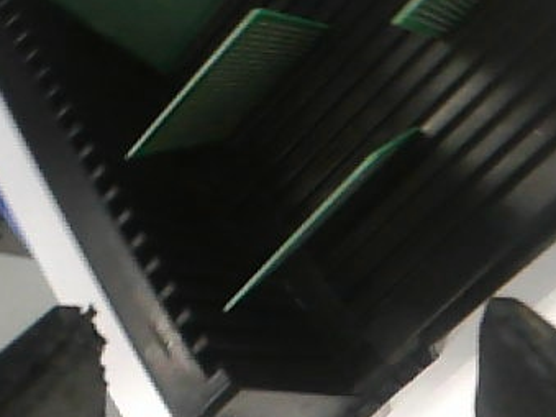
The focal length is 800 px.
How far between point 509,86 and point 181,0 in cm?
13.8

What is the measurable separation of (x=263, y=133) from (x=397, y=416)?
0.11m

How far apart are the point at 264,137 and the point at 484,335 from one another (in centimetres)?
19.8

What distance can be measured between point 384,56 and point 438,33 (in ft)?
0.09

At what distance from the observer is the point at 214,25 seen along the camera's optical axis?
1.068ft

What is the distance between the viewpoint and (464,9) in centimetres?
25.7

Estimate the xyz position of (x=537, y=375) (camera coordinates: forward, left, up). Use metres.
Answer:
(0.097, -0.031, -0.020)

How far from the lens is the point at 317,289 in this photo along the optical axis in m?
0.29

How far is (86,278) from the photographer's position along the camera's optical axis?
0.37 meters

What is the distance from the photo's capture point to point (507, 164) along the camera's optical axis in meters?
0.26

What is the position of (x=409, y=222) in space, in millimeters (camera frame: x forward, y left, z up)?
(271, -44, -5)

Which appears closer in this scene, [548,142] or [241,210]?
[548,142]

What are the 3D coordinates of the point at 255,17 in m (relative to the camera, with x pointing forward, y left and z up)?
(0.228, 0.007, 0.055)

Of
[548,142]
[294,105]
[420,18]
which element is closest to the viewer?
[420,18]

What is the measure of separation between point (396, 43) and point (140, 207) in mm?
107

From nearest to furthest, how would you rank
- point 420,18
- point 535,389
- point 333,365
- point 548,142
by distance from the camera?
point 535,389
point 420,18
point 548,142
point 333,365

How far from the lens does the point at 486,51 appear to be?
0.26 metres

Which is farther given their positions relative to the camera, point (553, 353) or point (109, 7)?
point (109, 7)

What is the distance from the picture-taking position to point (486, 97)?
26.2 cm

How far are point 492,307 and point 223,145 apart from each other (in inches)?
8.15

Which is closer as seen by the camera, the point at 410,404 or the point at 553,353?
the point at 553,353

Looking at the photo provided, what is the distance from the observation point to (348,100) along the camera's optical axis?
11.34 inches

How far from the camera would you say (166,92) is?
330 millimetres
